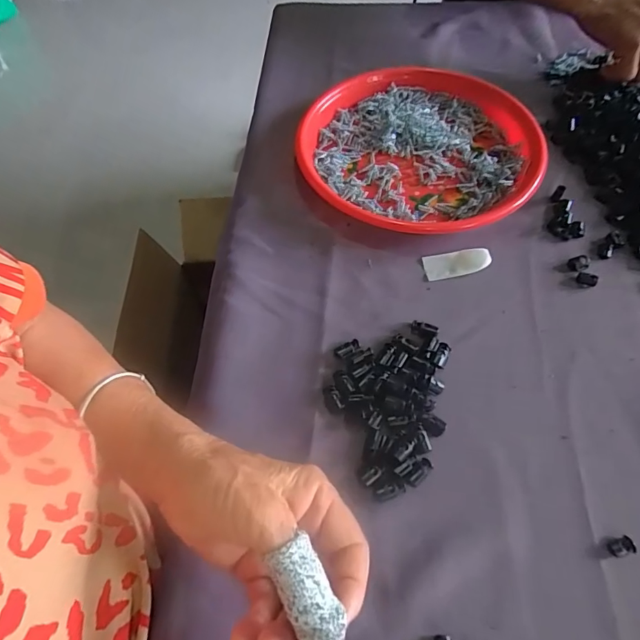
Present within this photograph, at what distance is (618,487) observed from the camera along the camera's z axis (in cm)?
30.2

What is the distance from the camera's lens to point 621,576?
28.0 centimetres

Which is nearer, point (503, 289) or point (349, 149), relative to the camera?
point (503, 289)

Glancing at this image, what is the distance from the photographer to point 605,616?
0.271 m

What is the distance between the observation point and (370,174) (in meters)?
0.444

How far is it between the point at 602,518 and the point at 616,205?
278 mm

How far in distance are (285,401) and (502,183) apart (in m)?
0.288

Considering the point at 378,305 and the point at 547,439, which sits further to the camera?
the point at 378,305

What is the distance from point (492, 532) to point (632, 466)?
10.8cm

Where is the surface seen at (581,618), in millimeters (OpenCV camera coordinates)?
(152, 174, 271)

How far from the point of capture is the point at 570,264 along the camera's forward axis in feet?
1.274

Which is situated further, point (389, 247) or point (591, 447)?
point (389, 247)

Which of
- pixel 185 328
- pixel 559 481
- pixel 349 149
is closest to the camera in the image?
pixel 559 481

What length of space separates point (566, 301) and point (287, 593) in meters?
0.312

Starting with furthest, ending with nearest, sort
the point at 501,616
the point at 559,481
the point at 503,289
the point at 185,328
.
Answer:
the point at 185,328 → the point at 503,289 → the point at 559,481 → the point at 501,616

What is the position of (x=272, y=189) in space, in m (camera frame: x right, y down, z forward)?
(-0.050, -0.137, 0.452)

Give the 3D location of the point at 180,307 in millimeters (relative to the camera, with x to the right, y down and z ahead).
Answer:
(-272, -25, 848)

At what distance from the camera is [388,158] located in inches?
18.00

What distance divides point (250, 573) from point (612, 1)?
1.943ft

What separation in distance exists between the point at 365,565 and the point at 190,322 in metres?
0.702

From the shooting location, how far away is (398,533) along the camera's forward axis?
11.60 inches

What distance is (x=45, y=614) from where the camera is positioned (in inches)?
8.01

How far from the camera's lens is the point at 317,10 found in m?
0.612
